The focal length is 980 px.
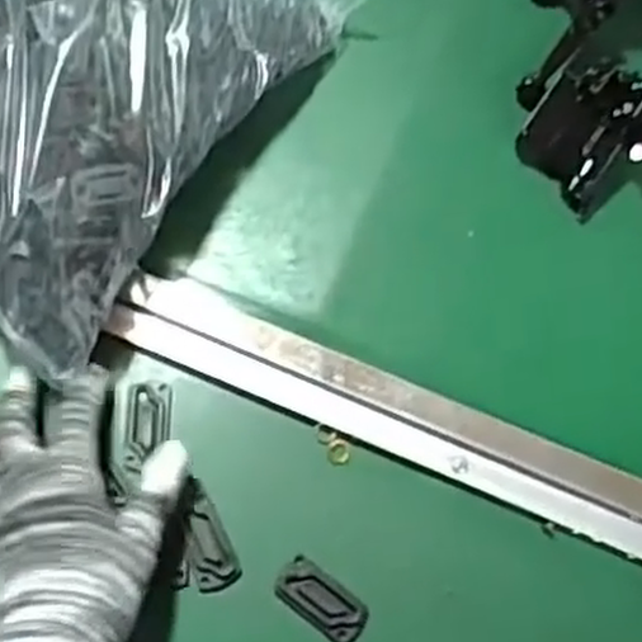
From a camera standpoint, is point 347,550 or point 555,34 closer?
point 347,550

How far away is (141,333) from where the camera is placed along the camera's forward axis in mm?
554

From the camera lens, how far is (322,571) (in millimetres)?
519

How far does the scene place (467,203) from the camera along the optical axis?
58.9 cm

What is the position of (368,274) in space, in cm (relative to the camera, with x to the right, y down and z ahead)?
(2.7, -2.7, 57.2)

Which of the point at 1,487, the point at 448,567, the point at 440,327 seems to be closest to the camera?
the point at 1,487

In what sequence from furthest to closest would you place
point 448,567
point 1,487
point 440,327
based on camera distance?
point 440,327 > point 448,567 > point 1,487

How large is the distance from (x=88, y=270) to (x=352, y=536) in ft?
0.646

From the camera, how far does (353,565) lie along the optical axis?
52.3cm

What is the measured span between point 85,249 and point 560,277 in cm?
27.3

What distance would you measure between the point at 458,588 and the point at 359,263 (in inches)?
7.31

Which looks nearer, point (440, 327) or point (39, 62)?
point (39, 62)

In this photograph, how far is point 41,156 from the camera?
49.7 centimetres

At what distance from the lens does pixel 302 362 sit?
1.806 ft

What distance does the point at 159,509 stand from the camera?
48.7 centimetres

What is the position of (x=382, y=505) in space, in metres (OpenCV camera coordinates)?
(0.032, 0.098, 0.532)

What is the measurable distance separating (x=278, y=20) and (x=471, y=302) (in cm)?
19.9

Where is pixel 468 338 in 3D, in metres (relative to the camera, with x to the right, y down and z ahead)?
(0.086, 0.010, 0.582)

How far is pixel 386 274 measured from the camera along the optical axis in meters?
0.574

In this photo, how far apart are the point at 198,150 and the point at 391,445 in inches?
7.61

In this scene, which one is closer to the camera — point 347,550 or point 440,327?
point 347,550

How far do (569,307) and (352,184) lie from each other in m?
0.145

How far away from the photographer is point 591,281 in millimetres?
579
